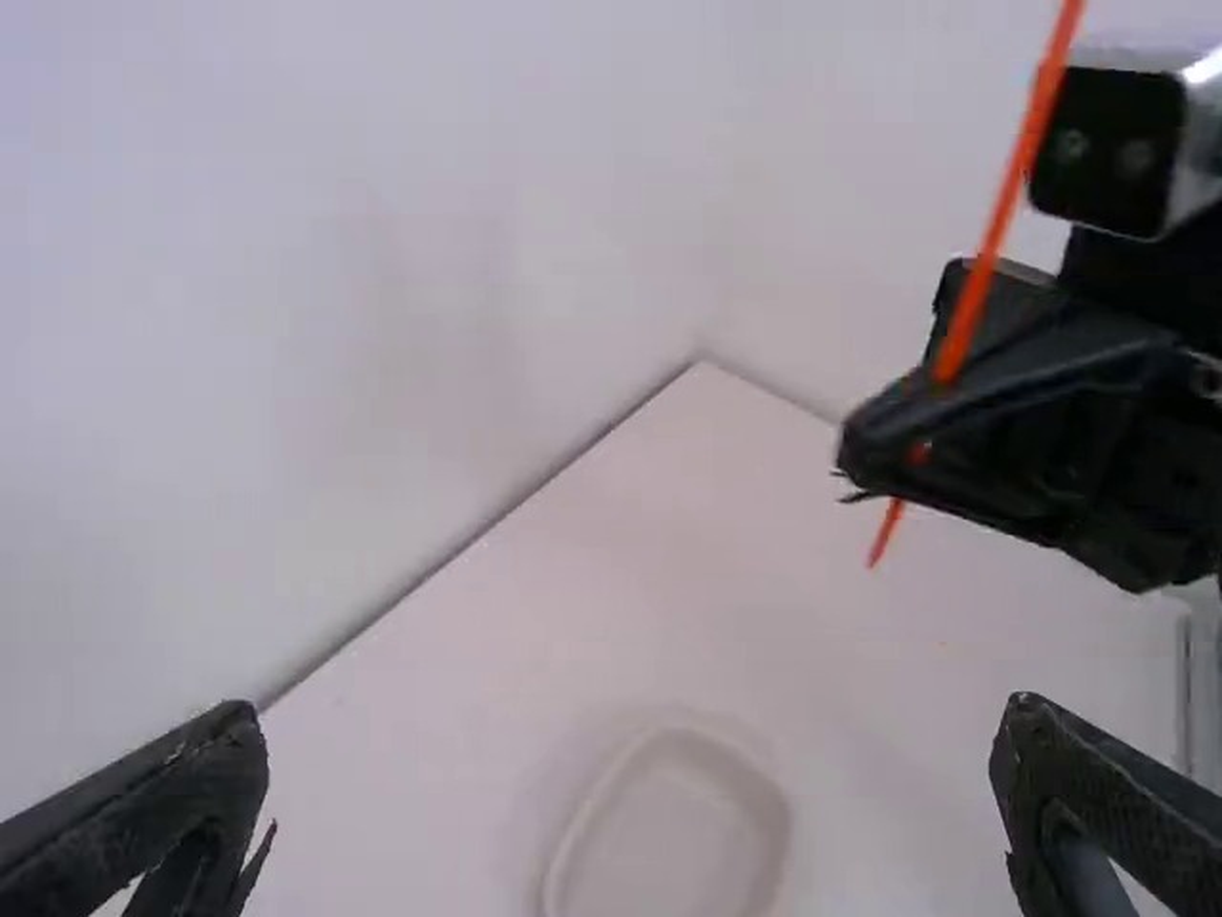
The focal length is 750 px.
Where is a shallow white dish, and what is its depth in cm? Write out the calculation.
Location: (680, 831)
Endpoints: (571, 821), (789, 821)
Apparent size = 789 - 571 = 218 px
Actual size: about 16.6 cm
Distance = focal length * actual size / apparent size = 750 * 16.6 / 218 = 57.1 cm
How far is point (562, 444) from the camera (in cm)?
85.1
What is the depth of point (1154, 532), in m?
0.193
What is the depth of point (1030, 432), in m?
0.197
